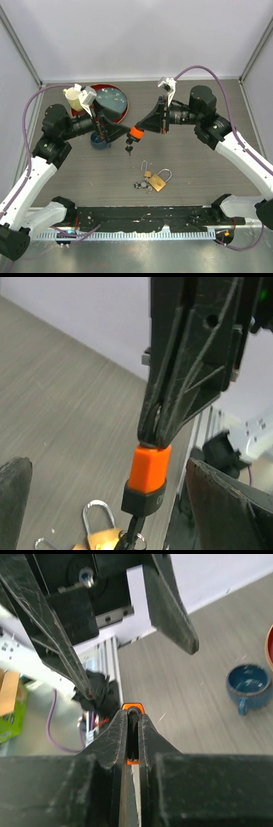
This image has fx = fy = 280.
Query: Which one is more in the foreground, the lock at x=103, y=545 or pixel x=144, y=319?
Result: lock at x=103, y=545
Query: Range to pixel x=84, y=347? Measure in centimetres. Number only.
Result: 81.3
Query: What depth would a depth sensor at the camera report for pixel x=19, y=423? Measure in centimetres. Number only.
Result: 54.8
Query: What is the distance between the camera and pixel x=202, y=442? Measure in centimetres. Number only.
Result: 76.2
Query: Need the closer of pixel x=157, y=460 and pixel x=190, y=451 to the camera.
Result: pixel x=157, y=460
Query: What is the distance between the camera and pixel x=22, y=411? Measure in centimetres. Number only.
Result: 57.1
